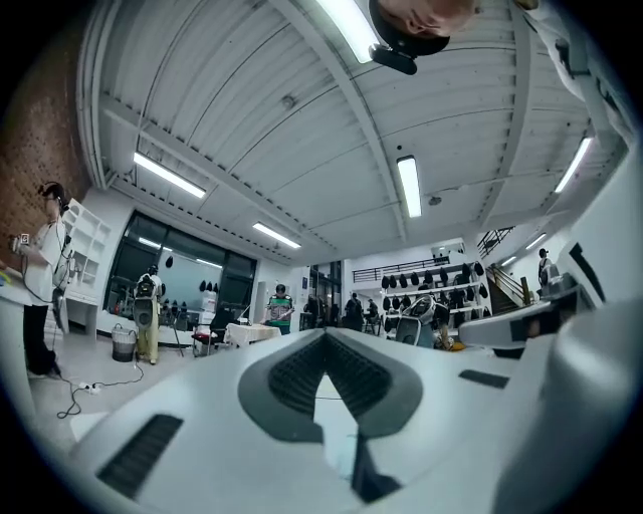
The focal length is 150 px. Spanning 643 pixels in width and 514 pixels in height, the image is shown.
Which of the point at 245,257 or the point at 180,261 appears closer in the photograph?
the point at 180,261

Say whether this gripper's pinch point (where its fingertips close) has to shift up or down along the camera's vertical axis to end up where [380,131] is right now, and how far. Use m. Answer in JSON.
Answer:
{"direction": "up", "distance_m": 1.430}

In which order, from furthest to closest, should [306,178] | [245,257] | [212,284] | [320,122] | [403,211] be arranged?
[245,257] → [212,284] → [403,211] → [306,178] → [320,122]

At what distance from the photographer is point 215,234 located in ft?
10.756

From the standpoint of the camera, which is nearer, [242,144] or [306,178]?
[242,144]

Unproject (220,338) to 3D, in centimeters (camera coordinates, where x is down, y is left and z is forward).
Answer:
(149.1, 183.1, 224.1)

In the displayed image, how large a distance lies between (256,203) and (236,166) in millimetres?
658

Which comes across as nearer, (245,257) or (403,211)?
(403,211)

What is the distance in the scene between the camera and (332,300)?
5.464m

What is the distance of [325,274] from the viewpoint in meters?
5.477

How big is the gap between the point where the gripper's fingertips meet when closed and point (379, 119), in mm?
1928

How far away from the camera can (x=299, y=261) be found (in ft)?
16.111

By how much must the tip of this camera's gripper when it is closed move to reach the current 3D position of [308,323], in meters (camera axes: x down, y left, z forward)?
(2.326, 0.473, 4.963)

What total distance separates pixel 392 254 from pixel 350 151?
536.3 cm

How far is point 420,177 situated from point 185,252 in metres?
4.871

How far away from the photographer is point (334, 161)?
5.750 feet

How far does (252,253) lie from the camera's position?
408.7 cm

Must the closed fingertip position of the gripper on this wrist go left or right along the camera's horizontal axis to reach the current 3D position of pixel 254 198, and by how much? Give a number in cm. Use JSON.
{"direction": "left", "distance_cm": 110.2}

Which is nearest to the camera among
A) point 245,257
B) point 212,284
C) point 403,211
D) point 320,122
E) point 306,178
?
point 320,122

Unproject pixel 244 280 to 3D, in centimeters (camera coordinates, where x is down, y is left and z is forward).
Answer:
(70.2, 224.3, 409.0)

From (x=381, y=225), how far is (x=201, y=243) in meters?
4.316

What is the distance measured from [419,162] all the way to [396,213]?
3.124 feet

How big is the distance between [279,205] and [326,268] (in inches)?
135.57

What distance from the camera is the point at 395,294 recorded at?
8.824 ft

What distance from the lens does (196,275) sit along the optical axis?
119.17 inches

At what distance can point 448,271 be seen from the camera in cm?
242.6

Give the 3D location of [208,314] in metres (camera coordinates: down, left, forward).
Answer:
(1.219, 2.367, 2.617)
